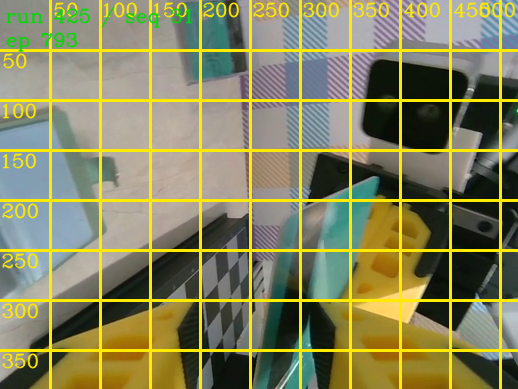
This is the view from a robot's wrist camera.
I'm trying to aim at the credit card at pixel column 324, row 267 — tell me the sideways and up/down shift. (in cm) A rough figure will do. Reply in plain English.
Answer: Needs 2 centimeters right and 1 centimeter up to point at the credit card at pixel column 324, row 267.
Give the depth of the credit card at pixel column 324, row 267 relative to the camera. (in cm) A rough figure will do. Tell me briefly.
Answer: Somewhere near 9 centimeters.
